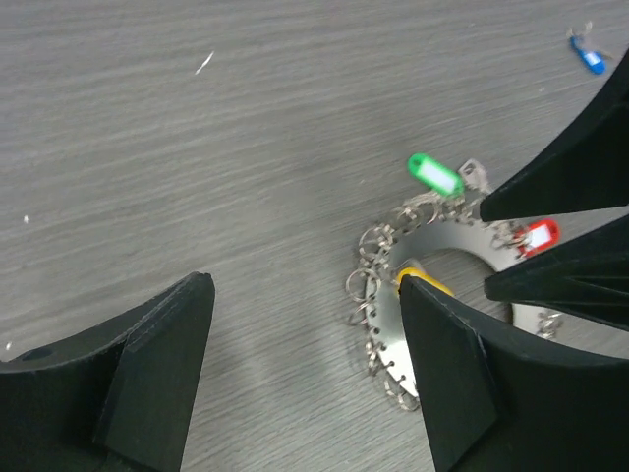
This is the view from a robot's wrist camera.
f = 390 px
| extra depth of the blue key at column 588, row 57 over point column 144, row 402 | 0.30 m |
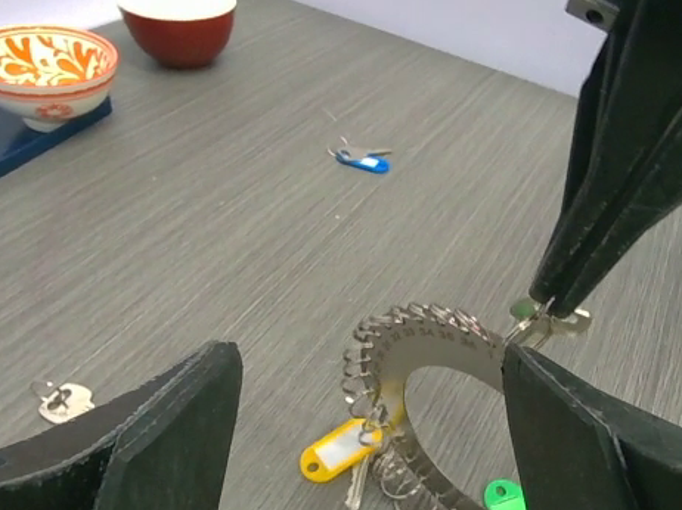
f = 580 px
| extra depth of the blue-headed key at column 362, row 161 over the yellow-tagged key at column 328, row 450 | 0.22 m |
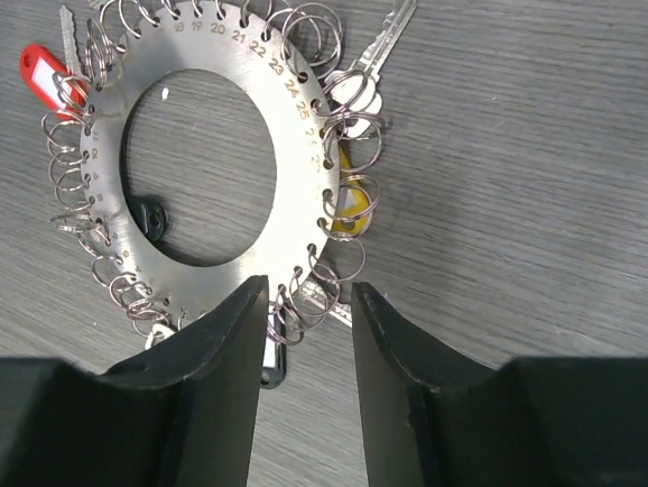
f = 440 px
| extra depth of point column 186, row 216 over point column 351, row 122 | 0.04 m |
